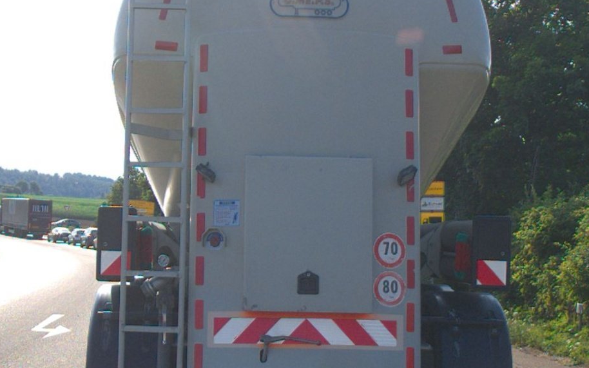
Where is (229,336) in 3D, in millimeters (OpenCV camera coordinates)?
(-368, 819, 5811)

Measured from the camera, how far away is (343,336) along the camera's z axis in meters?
5.81

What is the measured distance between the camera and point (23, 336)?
16.1 meters

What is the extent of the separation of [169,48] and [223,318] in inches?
62.8

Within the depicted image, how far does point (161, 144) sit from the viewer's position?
6303 mm

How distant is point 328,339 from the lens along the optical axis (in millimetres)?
5850

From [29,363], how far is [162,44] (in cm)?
745

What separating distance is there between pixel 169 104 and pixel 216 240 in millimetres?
1063

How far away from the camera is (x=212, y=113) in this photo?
6.16 metres

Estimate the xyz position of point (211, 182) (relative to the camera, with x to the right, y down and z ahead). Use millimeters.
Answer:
(-489, -9, 6072)

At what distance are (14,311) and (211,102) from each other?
1621cm

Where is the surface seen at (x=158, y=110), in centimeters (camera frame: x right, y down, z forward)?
(-87, -45, 664)

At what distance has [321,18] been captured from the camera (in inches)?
244

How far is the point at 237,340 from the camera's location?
581 cm

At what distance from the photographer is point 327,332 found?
5.81 metres

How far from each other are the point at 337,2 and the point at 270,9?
39cm

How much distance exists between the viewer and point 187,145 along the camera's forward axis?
21.8 feet
